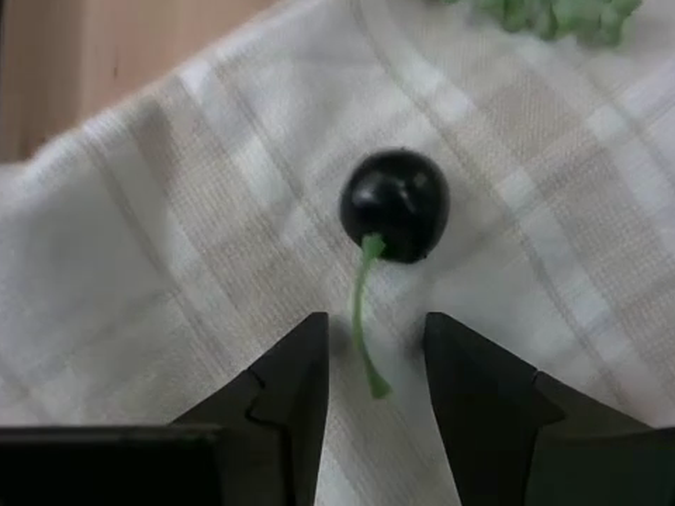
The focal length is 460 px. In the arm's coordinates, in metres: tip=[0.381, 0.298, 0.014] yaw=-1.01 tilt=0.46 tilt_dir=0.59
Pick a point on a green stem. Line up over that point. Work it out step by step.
Green stem: at (359, 318)
Where the gripper would land: (385, 336)
Gap right in the image ≈ -0.006 m
Gap up in the image ≈ 0.005 m
Image right, in the arm's axes = (cos(yaw), sin(yaw)) = (cos(-1.01), sin(-1.01)) = (0.532, -0.847)
Image up, in the arm's axes = (-sin(yaw), cos(yaw)) = (0.847, 0.532)
Move = gap right × image right + gap up × image up = -0.006 × (0.532, -0.847) + 0.005 × (0.847, 0.532) = (0.001, 0.008) m
Goal = tip + move = (0.381, 0.298) + (0.001, 0.008) = (0.382, 0.306) m
Length of the move = √(0.001² + 0.008²) = 0.008 m
Lined up already (within 0.02 m)? 0.008 < 0.02, so yes
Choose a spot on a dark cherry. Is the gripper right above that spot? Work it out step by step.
Dark cherry: at (393, 204)
Where the gripper would land: (385, 336)
Gap right in the image ≈ 0.001 m
Gap up in the image ≈ 0.028 m
Image right, in the arm's axes = (cos(yaw), sin(yaw)) = (cos(-1.01), sin(-1.01)) = (0.532, -0.847)
Image up, in the arm's axes = (-sin(yaw), cos(yaw)) = (0.847, 0.532)
Move = gap right × image right + gap up × image up = 0.001 × (0.532, -0.847) + 0.028 × (0.847, 0.532) = (0.024, 0.014) m
Goal = tip + move = (0.381, 0.298) + (0.024, 0.014) = (0.405, 0.312) m
Length of the move = √(0.024² + 0.014²) = 0.028 m
Lined up (within 0.02 m)? 0.028 ≥ 0.02, so no
